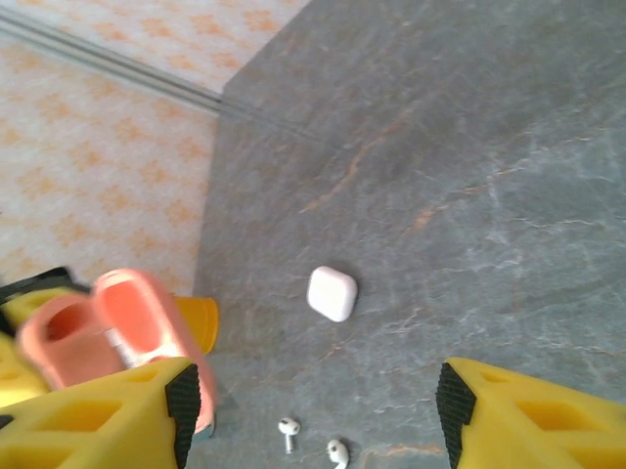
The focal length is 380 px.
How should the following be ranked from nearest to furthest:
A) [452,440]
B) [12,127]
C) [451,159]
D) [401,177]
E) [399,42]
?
[452,440], [451,159], [401,177], [399,42], [12,127]

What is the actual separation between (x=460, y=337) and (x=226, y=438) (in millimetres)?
395

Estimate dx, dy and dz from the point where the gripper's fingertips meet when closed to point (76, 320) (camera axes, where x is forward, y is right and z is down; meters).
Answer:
(0.032, -0.080, -0.005)

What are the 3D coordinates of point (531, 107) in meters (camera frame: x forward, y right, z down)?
(0.251, 0.142, -0.082)

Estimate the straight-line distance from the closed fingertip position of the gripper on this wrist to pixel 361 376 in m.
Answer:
0.259

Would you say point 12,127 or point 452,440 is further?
point 12,127

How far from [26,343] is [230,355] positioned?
461 millimetres

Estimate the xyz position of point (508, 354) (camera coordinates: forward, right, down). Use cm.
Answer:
(23.5, 11.9, 7.6)

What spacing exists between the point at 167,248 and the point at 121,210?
115 millimetres

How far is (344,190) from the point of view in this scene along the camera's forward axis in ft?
1.311

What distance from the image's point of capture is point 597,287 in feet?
0.668

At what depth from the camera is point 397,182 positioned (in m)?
0.339

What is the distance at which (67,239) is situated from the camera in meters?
0.685

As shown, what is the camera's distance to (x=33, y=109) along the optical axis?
2.198ft

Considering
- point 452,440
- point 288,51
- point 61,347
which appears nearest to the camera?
point 452,440

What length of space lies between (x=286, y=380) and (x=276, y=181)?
0.258 m

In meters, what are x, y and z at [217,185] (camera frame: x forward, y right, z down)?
(0.719, -0.187, -0.087)

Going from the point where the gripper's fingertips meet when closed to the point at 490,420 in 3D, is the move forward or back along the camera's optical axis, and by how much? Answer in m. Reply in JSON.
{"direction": "back", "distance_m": 0.027}

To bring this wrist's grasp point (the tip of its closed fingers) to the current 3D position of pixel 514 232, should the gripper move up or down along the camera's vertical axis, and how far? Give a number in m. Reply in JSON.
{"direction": "up", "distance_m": 0.035}

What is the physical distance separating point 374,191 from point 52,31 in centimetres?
68.6

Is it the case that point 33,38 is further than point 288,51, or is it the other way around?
point 33,38

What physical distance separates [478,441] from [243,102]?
2.279 ft

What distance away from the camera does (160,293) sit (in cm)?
12.2

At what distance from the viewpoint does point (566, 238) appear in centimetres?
22.0

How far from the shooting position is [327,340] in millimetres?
380

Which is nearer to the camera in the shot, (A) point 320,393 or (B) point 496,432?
(B) point 496,432

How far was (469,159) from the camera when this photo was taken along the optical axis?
0.282 meters
